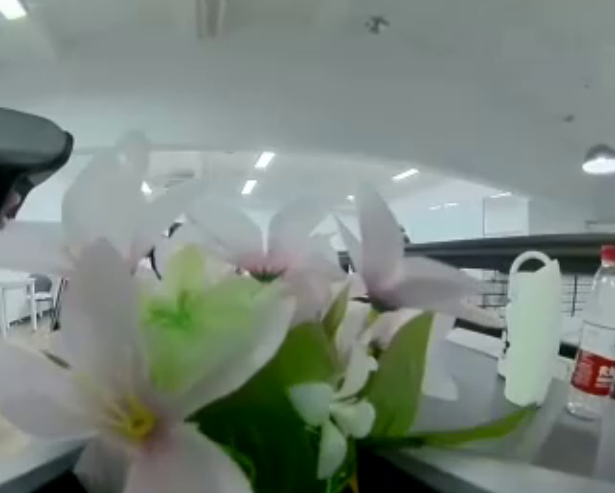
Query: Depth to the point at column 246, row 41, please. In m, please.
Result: about 2.864 m
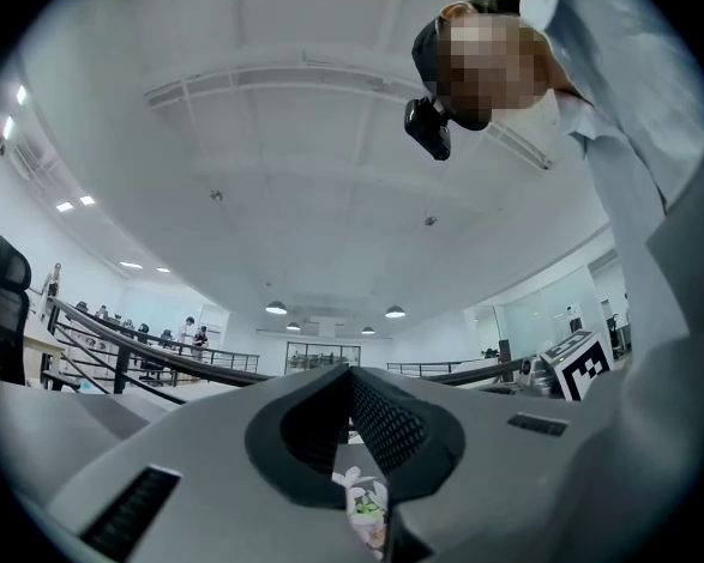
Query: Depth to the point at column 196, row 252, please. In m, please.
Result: about 2.882 m
